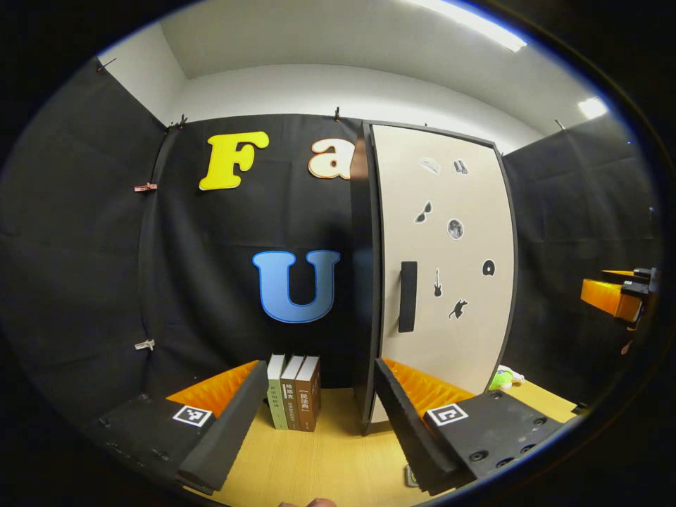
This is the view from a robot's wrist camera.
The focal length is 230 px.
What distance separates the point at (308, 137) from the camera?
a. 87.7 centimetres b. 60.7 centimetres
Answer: a. 87.7 centimetres
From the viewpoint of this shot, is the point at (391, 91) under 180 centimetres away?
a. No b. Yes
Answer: b. Yes
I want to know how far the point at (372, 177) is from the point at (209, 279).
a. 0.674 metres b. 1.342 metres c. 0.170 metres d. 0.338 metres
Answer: a. 0.674 metres
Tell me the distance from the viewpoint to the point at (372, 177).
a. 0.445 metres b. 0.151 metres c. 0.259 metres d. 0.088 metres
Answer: a. 0.445 metres
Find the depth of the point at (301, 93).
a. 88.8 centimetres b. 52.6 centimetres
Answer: a. 88.8 centimetres
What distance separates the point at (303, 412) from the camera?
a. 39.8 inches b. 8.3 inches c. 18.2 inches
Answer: c. 18.2 inches
